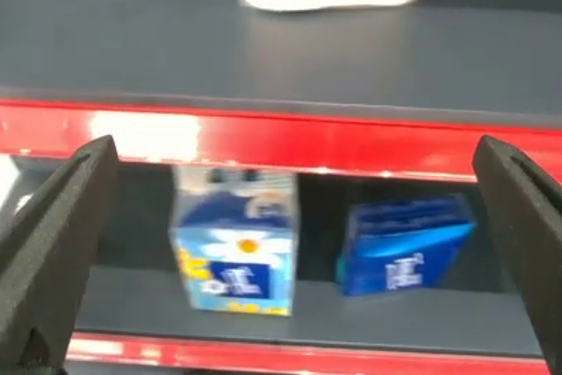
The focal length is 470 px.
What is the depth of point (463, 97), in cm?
31.8
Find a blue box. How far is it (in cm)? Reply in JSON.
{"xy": [408, 236], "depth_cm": 56.8}
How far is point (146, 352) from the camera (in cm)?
63.9
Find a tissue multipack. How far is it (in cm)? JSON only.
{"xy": [234, 233], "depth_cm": 51.0}
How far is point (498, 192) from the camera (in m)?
0.118
